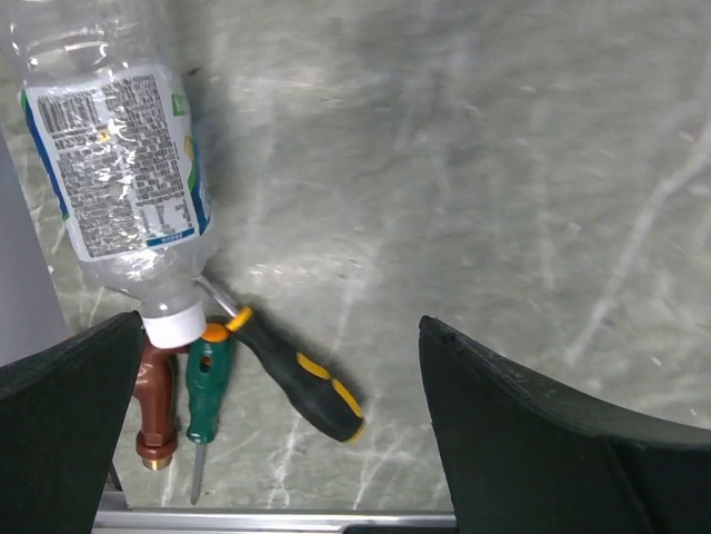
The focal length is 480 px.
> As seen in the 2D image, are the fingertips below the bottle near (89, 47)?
Yes
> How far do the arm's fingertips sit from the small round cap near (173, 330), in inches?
Roughly 4.2 in
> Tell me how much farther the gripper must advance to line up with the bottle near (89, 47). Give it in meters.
Roughly 0.109 m
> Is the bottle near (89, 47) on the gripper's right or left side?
Left
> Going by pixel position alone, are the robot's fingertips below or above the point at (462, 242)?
Below
